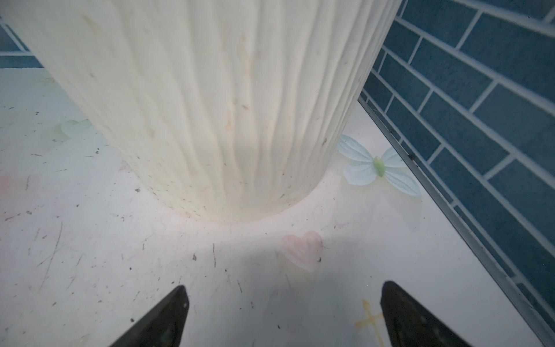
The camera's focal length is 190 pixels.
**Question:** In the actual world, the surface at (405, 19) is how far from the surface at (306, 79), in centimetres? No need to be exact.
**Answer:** about 35 centimetres

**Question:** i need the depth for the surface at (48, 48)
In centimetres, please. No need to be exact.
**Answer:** about 7 centimetres

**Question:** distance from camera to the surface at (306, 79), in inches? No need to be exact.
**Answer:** about 3 inches

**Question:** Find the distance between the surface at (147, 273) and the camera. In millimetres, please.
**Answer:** about 148 millimetres

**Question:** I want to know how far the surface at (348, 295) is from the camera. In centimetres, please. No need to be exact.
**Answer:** about 15 centimetres

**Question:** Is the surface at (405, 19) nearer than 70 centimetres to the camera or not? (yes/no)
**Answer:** yes

